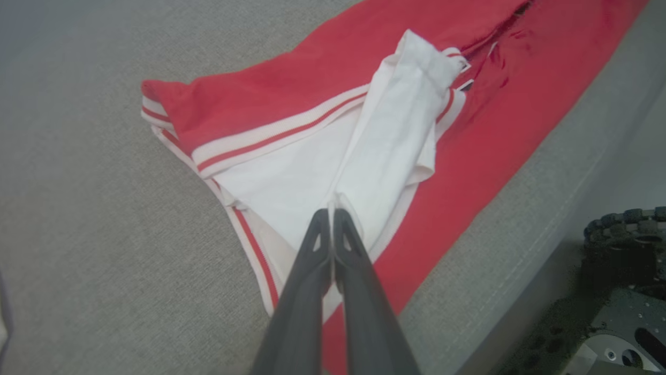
Find the depth of pixel [526, 113]. 169 mm from the camera.
Distance, pixel [532, 85] to pixel [96, 178]? Around 296 mm.
How far off is pixel [250, 7] from whoever took this picture? Depth: 219 mm.
Between pixel [285, 12] and pixel [526, 113], what's the distance? roughly 193 mm
What is the direct line distance between pixel [250, 7] and pixel [312, 68]? roughly 101 mm
